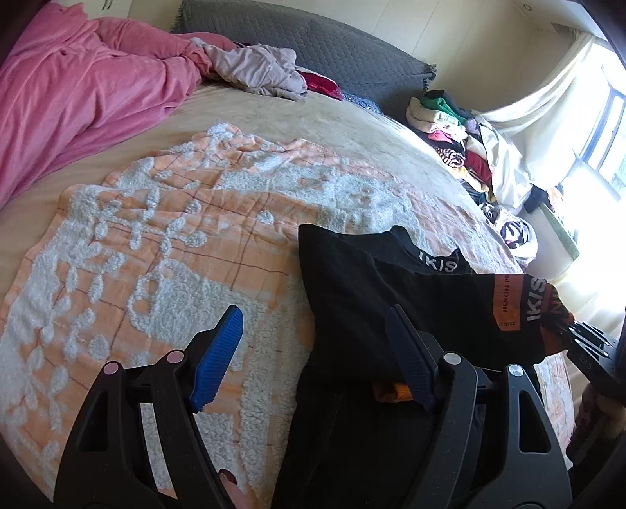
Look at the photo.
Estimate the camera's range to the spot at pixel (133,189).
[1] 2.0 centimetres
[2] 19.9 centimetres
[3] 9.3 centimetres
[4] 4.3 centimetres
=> [2] 19.9 centimetres
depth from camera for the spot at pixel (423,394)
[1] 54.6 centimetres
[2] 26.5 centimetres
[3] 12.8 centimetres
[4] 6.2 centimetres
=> [4] 6.2 centimetres
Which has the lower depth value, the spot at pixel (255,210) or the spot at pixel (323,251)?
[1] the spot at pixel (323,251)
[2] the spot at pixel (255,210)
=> [1] the spot at pixel (323,251)
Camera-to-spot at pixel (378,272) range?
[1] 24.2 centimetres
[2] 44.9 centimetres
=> [1] 24.2 centimetres
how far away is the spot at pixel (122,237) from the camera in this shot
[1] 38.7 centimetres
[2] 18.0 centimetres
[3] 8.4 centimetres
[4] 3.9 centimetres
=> [2] 18.0 centimetres
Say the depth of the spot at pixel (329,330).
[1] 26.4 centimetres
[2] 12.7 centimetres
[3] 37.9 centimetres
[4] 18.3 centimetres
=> [4] 18.3 centimetres
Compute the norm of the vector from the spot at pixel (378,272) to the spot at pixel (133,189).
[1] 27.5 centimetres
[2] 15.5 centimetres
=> [1] 27.5 centimetres
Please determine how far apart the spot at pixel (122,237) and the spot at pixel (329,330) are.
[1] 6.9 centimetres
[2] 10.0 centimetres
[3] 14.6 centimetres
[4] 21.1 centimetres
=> [4] 21.1 centimetres
